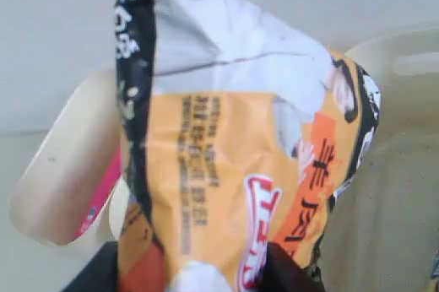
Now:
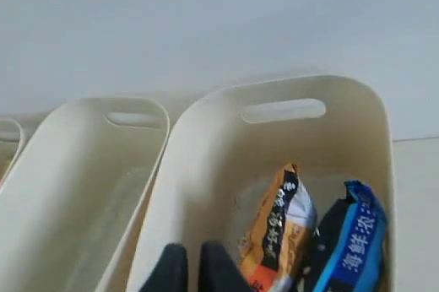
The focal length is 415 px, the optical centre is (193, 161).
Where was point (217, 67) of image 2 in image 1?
[371, 15]
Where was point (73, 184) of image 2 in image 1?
hidden
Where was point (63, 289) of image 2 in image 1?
hidden
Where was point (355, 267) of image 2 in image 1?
out of view
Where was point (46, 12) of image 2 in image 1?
out of view
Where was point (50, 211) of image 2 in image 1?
hidden
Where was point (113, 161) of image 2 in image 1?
hidden
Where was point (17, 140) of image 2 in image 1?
hidden
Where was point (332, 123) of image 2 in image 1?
out of view
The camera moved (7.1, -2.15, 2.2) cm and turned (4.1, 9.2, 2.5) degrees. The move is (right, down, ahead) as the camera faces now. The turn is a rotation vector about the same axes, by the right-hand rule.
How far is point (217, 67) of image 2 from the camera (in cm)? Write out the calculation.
Match in image 1: (371, 15)
Lens distortion: small
Corrected for the turn = (371, 15) rotated by (-4.1, -9.2, -2.5) degrees = (288, 49)
Shift in x = 288 − 217 = 71 px
Pixels from centre = 288 − 193 = 95 px
Depth = (focal length × move right − pixels from centre × move ahead) / shift = (415 × 7.1 − 95 × 2.2) / 71 = (2946.5 − 209) / 71 = 2737.5 / 71 = 38.6 cm
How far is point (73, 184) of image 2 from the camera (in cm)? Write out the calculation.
Match in image 1: hidden, so can't triangulate
Depth ≈ 50.1 cm
